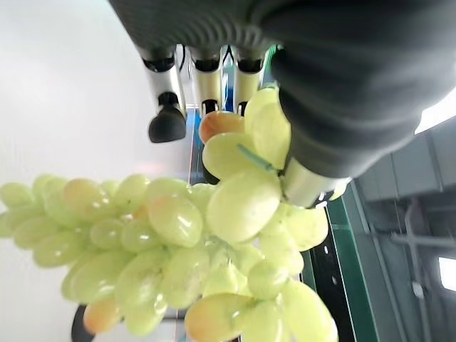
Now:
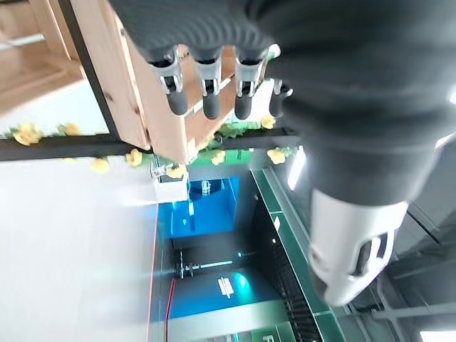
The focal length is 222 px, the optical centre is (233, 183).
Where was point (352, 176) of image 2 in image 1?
on the gripper
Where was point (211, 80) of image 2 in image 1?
moved
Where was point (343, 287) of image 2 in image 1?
moved
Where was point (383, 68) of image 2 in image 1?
on the gripper
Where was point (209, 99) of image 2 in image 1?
moved
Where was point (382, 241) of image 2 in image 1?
on the gripper
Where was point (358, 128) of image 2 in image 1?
on the gripper
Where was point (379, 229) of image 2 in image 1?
on the gripper
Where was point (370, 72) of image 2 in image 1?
on the gripper
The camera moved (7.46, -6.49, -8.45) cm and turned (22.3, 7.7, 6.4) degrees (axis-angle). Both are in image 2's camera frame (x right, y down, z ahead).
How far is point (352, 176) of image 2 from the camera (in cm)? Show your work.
Same point in image 1: it moves with the camera, so can't triangulate
Depth by eye ≈ 6.4 cm
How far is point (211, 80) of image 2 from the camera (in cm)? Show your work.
Same point in image 1: it moved, so can't triangulate
Depth by eye ≈ 15.8 cm
